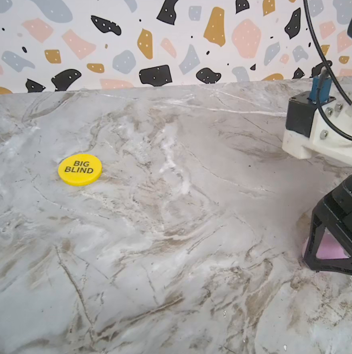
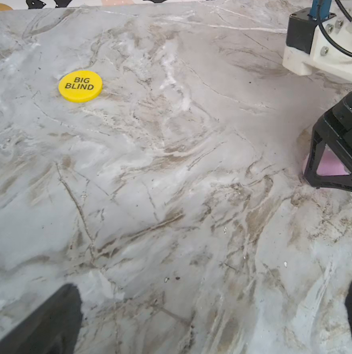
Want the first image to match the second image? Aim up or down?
Down
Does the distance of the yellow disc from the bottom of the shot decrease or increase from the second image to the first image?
Decrease
